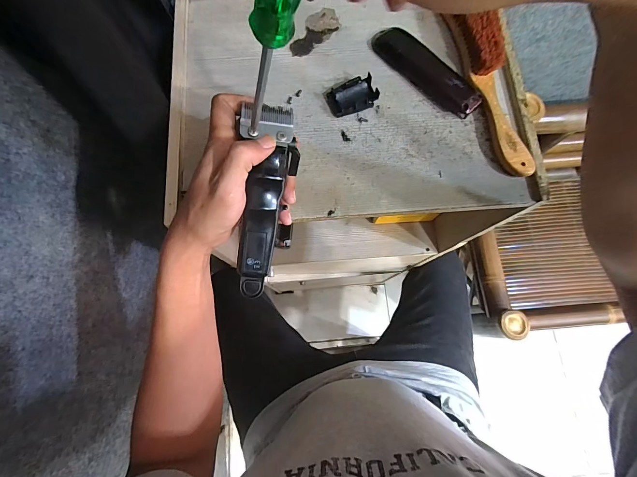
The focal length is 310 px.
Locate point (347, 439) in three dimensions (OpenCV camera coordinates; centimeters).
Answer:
(3.0, 20.7, 32.3)

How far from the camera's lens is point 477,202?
0.33 meters

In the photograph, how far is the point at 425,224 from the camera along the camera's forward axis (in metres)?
0.61

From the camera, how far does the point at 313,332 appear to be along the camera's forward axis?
117.3 centimetres

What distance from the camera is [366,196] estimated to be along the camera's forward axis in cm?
33.5

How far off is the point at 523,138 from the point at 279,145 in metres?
0.27

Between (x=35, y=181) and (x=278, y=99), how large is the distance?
329 mm

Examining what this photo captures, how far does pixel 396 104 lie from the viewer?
35.9cm

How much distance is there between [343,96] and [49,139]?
40.4cm

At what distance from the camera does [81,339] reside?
455mm

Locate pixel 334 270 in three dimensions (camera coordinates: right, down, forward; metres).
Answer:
(0.044, 0.088, 0.871)

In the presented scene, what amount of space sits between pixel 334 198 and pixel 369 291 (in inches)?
35.76

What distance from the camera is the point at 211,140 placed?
26.7 cm

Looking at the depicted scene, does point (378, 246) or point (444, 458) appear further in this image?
point (378, 246)

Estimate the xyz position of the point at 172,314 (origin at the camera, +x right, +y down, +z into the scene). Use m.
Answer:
(-0.139, 0.072, 0.299)

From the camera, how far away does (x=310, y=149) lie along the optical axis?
1.144 ft

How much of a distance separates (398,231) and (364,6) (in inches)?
14.30

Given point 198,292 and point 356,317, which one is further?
point 356,317

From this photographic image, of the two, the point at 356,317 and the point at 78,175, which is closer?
the point at 78,175

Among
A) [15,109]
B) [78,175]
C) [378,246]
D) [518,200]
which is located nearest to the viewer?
[518,200]

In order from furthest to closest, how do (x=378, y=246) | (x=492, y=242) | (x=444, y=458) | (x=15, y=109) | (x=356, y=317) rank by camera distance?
(x=356, y=317) → (x=492, y=242) → (x=378, y=246) → (x=15, y=109) → (x=444, y=458)

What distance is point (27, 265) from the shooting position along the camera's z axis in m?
0.38

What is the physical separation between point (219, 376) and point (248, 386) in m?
0.25
